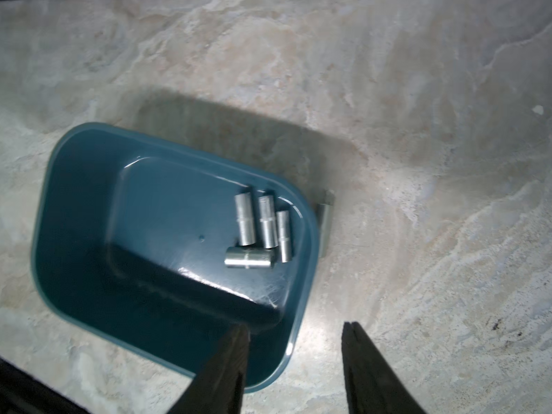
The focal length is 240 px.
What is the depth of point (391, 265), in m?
0.22
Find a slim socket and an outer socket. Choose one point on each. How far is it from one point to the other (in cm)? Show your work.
Slim socket: pixel (283, 214), depth ≈ 22.8 cm
Outer socket: pixel (244, 199), depth ≈ 23.1 cm
Difference across the image ≈ 4.1 cm
Depth difference = 23.1 − 22.8 = 0.3 cm
Distance = √(difference across the image² + depth difference²) = √(4.1² + 0.3²) = 4.1 cm
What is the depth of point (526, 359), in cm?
21.0
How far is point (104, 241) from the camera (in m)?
0.26
